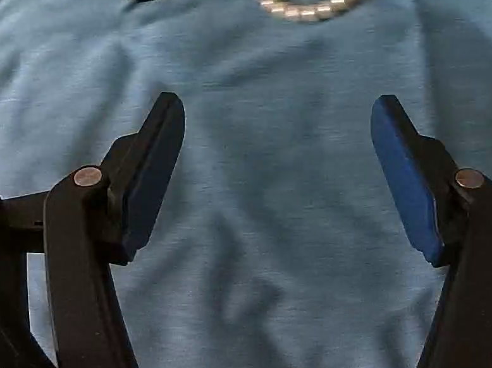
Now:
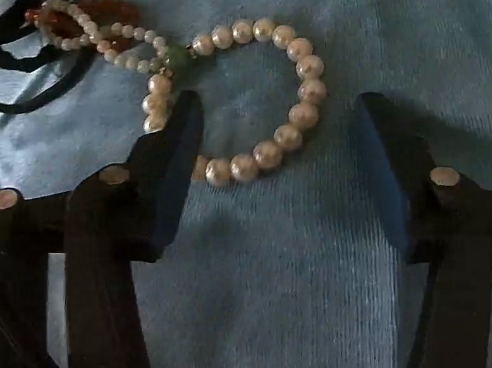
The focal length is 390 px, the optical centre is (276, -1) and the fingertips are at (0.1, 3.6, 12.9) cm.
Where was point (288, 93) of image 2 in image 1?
out of view
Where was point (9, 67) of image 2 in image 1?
out of view
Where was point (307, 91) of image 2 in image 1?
out of view
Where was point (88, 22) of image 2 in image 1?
out of view
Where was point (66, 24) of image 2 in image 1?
out of view
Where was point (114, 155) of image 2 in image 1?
[235, 16]
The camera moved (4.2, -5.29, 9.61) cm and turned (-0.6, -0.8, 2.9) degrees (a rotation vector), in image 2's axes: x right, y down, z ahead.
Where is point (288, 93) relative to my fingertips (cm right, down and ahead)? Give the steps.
Same point in image 1: out of view, so can't triangulate
Depth ≈ 13.3 cm
Right of the camera = (x - centre x) * depth / focal length = (288 - 276) * 13.3 / 390 = 0.4 cm
Down from the camera = (y - centre y) * depth / focal length = (93 - (-1)) * 13.3 / 390 = 3.2 cm
Offset = (right, down, depth) - fingertips = (0.4, 3.2, 13.3) - (0.1, 3.6, 12.9) = (0.3, -0.4, 0.4) cm
Between the fingers? yes
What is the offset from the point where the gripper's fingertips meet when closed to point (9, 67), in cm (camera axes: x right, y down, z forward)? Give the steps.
Same point in image 1: out of view, so can't triangulate
Depth ≈ 15.6 cm
Right of the camera ≈ -13.1 cm
Down from the camera ≈ 3.4 cm
Offset = (right, down, depth) - fingertips = (-13.1, 3.4, 15.6) - (0.1, 3.6, 12.9) = (-13.2, -0.2, 2.7) cm
Between the fingers? no
